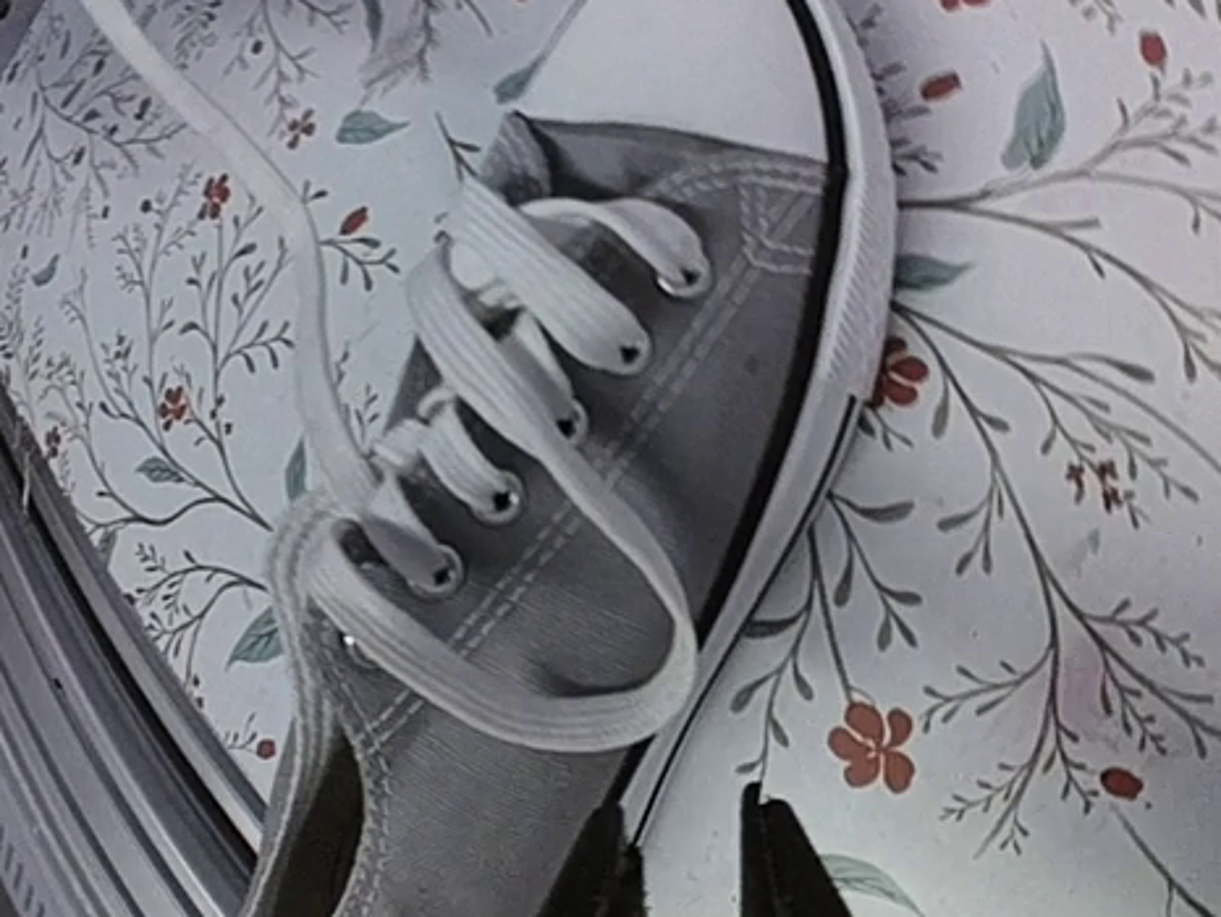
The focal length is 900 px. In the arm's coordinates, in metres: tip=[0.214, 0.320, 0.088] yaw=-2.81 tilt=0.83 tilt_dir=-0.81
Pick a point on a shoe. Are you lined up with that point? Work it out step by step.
Shoe: pixel (627, 415)
Where the gripper would land if lowered straight down: (853, 753)
Error right in the image ≈ -0.025 m
Error up in the image ≈ 0.060 m
Image right, in the arm's axes = (cos(yaw), sin(yaw)) = (cos(-2.81), sin(-2.81)) = (-0.946, -0.326)
Image up, in the arm's axes = (-sin(yaw), cos(yaw)) = (0.326, -0.946)
Move = error right * image right + error up * image up = -0.025 * (-0.946, -0.326) + 0.060 * (0.326, -0.946) = (0.043, -0.049) m
Target = tip + move = (0.214, 0.320) + (0.043, -0.049) = (0.257, 0.271) m
Distance to move = sqrt(0.043^2 + (-0.049)^2) = 0.065 m
Lined up (within 0.02 m)? 0.065 >= 0.02, so no
